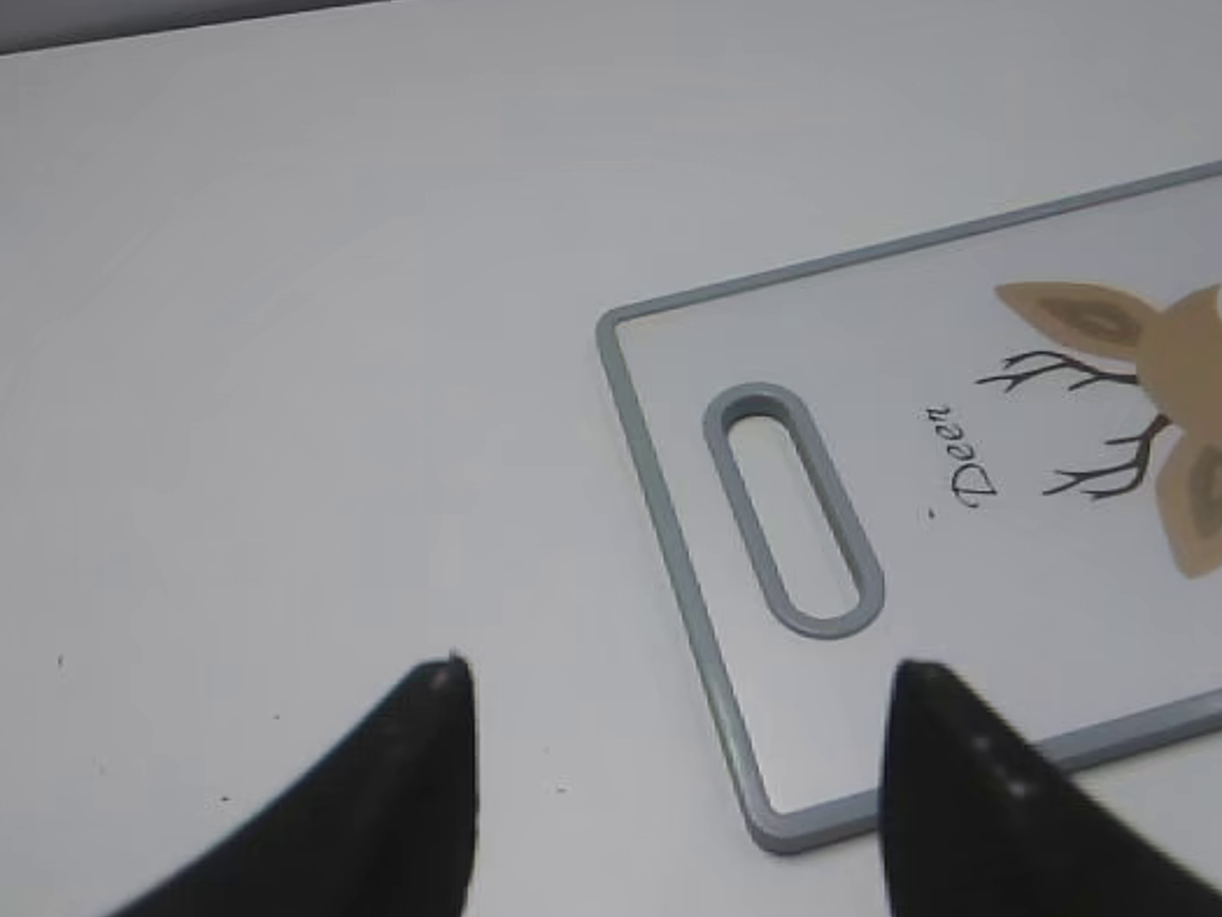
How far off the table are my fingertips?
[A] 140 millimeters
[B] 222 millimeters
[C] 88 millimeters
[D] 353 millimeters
[B] 222 millimeters
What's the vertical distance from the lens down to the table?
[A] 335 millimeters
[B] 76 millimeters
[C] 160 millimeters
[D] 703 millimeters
[A] 335 millimeters
